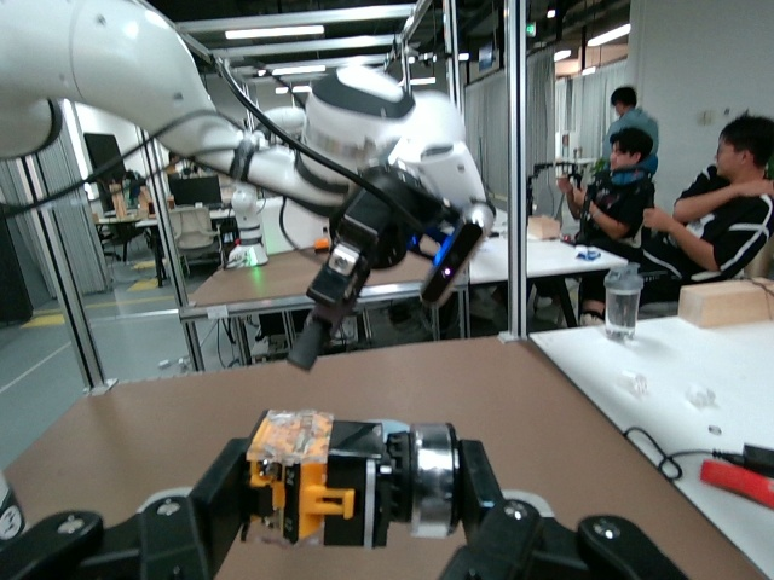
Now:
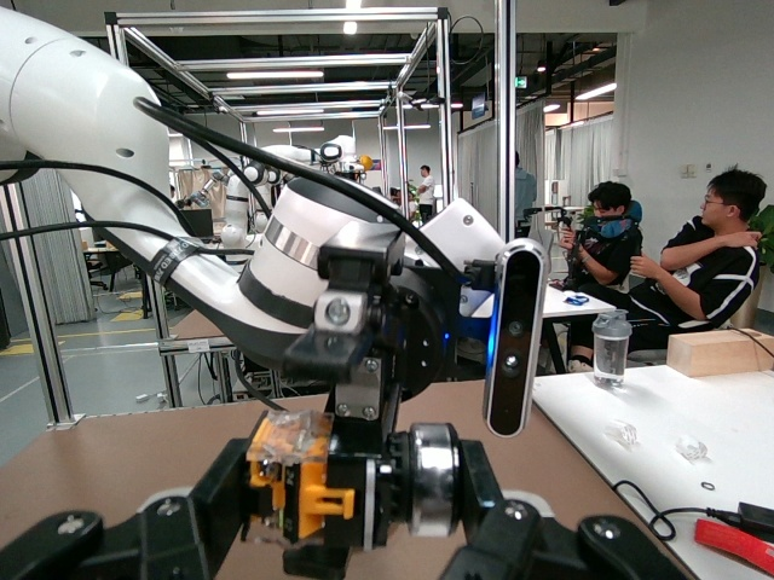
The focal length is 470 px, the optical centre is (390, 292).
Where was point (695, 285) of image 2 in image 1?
[709, 236]
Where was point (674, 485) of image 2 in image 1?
[682, 430]
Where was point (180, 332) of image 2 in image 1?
[199, 299]
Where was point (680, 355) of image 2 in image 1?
[691, 307]
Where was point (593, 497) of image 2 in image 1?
[604, 443]
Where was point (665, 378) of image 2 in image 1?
[676, 330]
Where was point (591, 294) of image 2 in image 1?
[603, 248]
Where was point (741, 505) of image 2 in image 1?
[746, 447]
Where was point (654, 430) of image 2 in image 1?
[664, 380]
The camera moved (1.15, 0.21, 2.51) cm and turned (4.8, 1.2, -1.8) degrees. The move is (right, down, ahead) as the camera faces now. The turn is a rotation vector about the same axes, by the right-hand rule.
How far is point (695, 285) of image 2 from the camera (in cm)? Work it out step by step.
In image 1: (709, 236)
Lens distortion: small
With the camera's turn undone = (709, 236) rotated by (-4.8, -1.2, 1.8) degrees = (694, 286)
Disparity in x = 694 − 695 = -1 px, too small to triangulate
Depth ≈ 230.6 cm
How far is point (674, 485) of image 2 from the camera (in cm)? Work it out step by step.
In image 1: (682, 430)
Lens distortion: small
With the camera's turn undone = (682, 430) rotated by (-4.8, -1.2, 1.8) degrees = (672, 481)
Disparity in y = 481 − 485 = -4 px, too small to triangulate
Depth ≈ 82.1 cm
